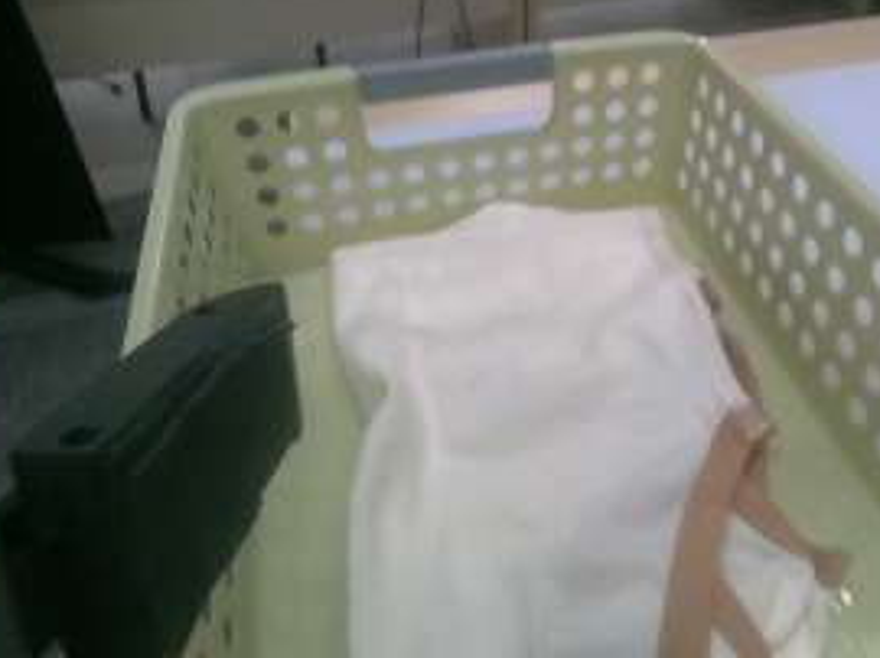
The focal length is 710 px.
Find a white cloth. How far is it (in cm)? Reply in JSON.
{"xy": [529, 333], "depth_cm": 26.3}
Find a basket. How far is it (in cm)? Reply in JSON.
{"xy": [288, 184], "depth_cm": 28.3}
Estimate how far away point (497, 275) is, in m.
0.287
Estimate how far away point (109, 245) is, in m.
1.183
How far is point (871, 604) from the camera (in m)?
0.201
